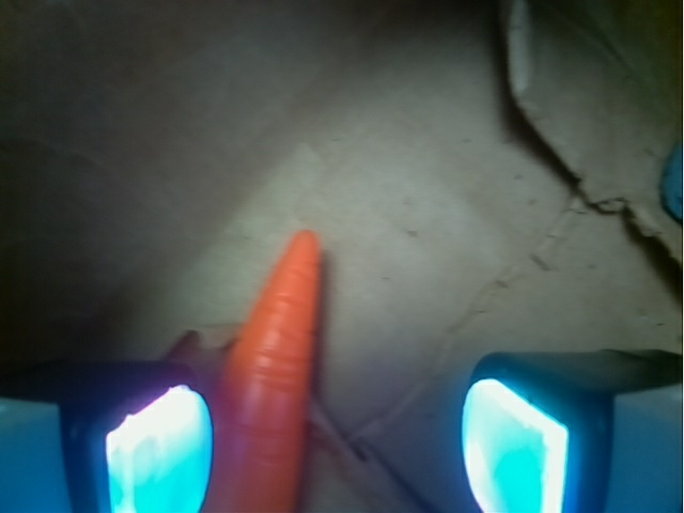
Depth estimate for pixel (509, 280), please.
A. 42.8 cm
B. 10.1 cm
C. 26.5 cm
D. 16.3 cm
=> B
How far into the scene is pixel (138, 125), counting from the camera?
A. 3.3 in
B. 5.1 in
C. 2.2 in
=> A
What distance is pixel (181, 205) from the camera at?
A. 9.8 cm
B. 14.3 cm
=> A
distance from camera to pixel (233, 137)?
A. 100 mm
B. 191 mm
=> A
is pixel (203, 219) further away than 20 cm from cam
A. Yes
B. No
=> B
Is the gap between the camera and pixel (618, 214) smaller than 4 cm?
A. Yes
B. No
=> B
